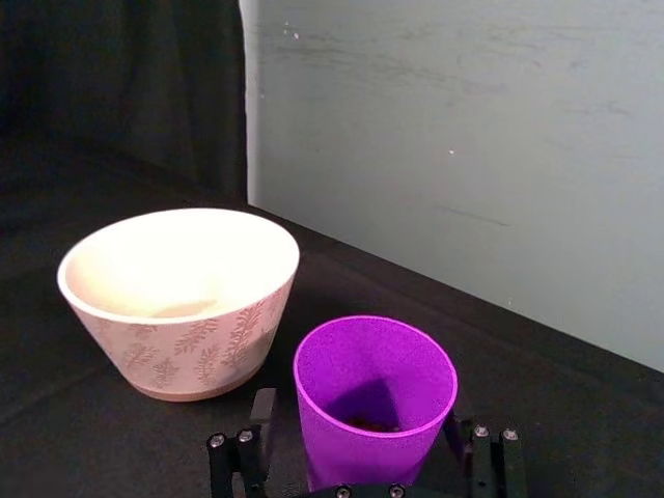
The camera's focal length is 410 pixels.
Of the point at (269, 128) and the point at (546, 444), nearest the camera position is the point at (546, 444).
From the lens, the point at (52, 58) is about 27 inches away.
From where the picture was taken, the point at (54, 397) is about 9 inches away.
The camera sees the point at (540, 240) at a depth of 23 inches.
